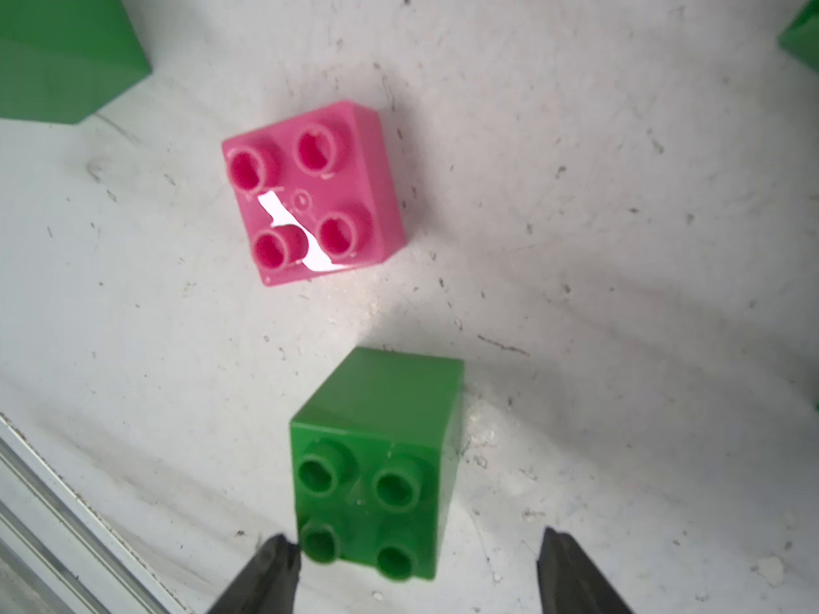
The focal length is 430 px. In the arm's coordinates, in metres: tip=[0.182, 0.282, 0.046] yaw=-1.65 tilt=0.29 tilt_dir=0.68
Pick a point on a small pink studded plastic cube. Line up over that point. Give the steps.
Small pink studded plastic cube: pixel (311, 195)
Where the gripper would land: (422, 560)
Offset right in the picture ≈ -0.026 m
Offset up in the picture ≈ 0.072 m
Picture right, in the arm's axes = (cos(yaw), sin(yaw)) = (cos(-1.65), sin(-1.65)) = (-0.079, -0.997)
Picture up, in the arm's axes = (-sin(yaw), cos(yaw)) = (0.997, -0.079)
Move = offset right × picture right + offset up × picture up = -0.026 × (-0.079, -0.997) + 0.072 × (0.997, -0.079) = (0.074, 0.020) m
Target = tip + move = (0.182, 0.282) + (0.074, 0.020) = (0.256, 0.302) m
Distance to move = √(0.074² + 0.020²) = 0.077 m
Lined up already (within 0.02 m)? 0.077 ≥ 0.02, so no
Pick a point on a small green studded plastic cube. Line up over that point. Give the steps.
Small green studded plastic cube: pixel (378, 437)
Where the gripper would land: (422, 560)
Offset right in the picture ≈ -0.008 m
Offset up in the picture ≈ 0.028 m
Picture right, in the arm's axes = (cos(yaw), sin(yaw)) = (cos(-1.65), sin(-1.65)) = (-0.079, -0.997)
Picture up, in the arm's axes = (-sin(yaw), cos(yaw)) = (0.997, -0.079)
Move = offset right × picture right + offset up × picture up = -0.008 × (-0.079, -0.997) + 0.028 × (0.997, -0.079) = (0.029, 0.006) m
Target = tip + move = (0.182, 0.282) + (0.029, 0.006) = (0.211, 0.288) m
Distance to move = √(0.029² + 0.006²) = 0.030 m
Lined up already (within 0.02 m)? 0.030 ≥ 0.02, so no
